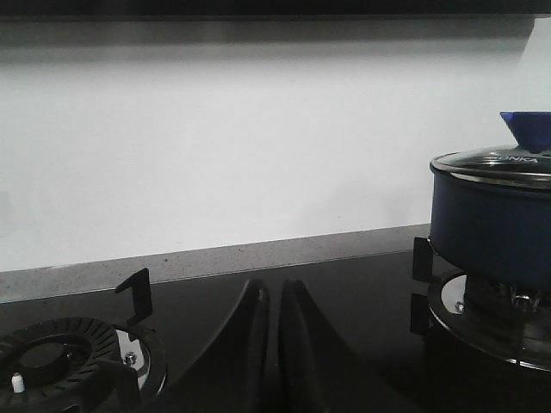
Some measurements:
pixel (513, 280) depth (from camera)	33.1 cm.
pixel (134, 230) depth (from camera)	56.8 cm.
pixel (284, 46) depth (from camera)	55.6 cm.
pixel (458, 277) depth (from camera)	45.9 cm.
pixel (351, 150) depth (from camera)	61.3 cm.
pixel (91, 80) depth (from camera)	50.8 cm.
